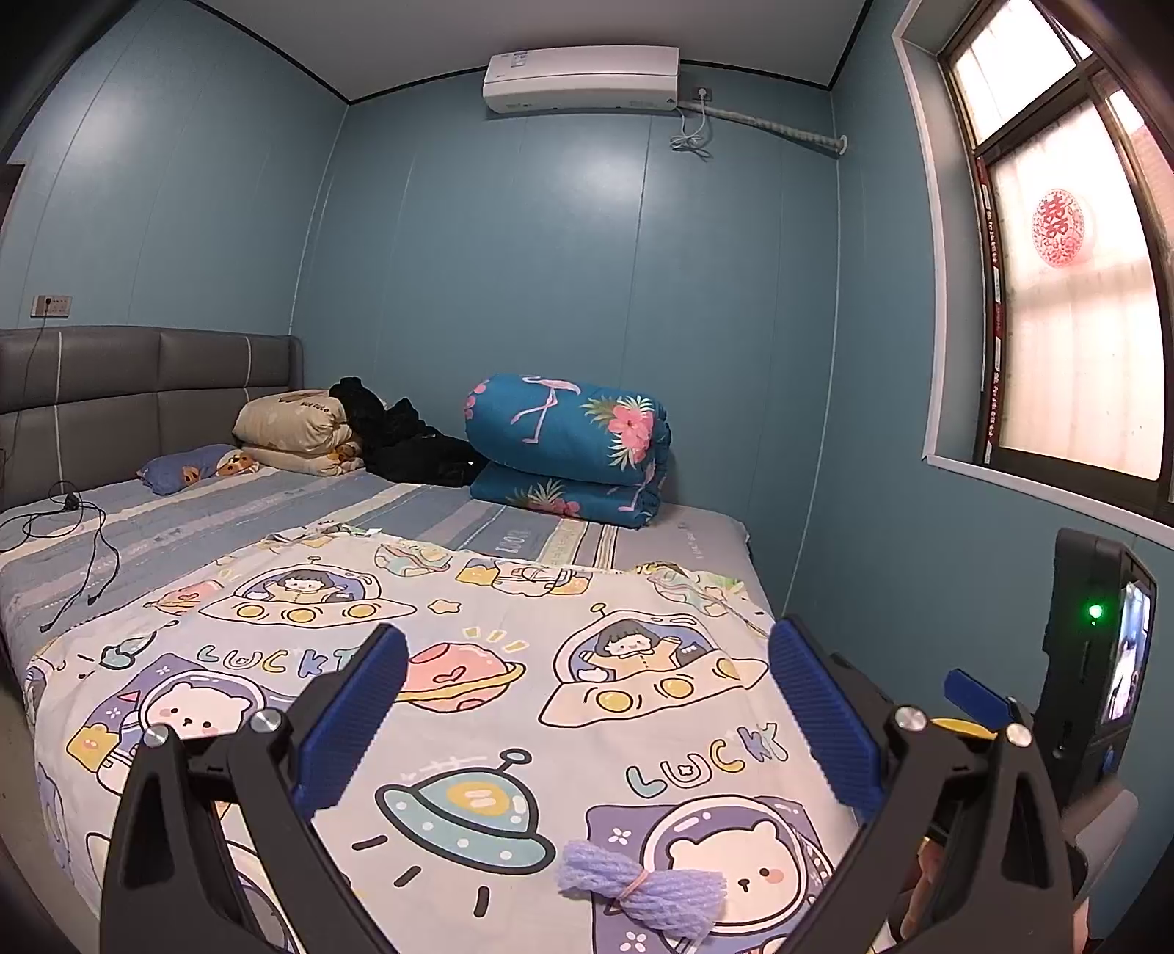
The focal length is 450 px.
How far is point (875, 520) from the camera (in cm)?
112.3
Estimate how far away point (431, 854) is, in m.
0.269
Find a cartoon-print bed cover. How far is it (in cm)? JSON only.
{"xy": [617, 710], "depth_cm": 50.5}
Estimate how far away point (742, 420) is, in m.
1.719
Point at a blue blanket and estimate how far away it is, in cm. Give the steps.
Location: (536, 425)
Edges: (560, 478), (573, 383)
Apparent span = √((573 − 560)² + (478 − 383)²) = 96 px
True span ≈ 30.8 cm
Distance from the camera = focal length × true span ÷ apparent span = 450 × 30.8 ÷ 96 = 144.4 cm
